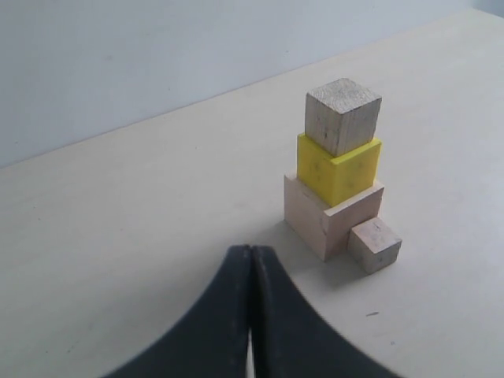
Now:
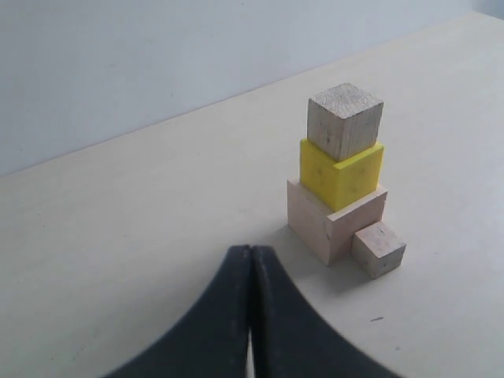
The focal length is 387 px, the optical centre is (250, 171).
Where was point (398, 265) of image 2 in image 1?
[394, 261]
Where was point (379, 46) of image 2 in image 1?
[378, 42]
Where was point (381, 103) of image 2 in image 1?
[379, 98]
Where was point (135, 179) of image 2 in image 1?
[131, 173]
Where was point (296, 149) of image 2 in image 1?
[293, 144]
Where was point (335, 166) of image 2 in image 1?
[332, 161]
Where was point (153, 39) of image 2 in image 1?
[151, 32]
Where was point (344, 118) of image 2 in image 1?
[342, 113]
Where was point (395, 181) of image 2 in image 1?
[392, 177]
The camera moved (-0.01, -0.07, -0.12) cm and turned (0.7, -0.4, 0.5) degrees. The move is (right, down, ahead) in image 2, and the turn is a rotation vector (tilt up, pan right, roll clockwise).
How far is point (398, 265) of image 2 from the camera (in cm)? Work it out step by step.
In image 1: (394, 261)
Lens distortion: small
Corrected for the turn = (394, 261) rotated by (-0.7, 0.4, -0.5) degrees = (398, 265)
Shift in x = 398 − 398 = 0 px, too small to triangulate
Estimated depth ≈ 41.0 cm
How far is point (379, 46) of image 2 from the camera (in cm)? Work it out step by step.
In image 1: (378, 42)
Lens distortion: small
Corrected for the turn = (378, 42) rotated by (-0.7, 0.4, -0.5) degrees = (379, 46)
Shift in x = 379 − 379 = 0 px, too small to triangulate
Estimated depth ≈ 80.2 cm
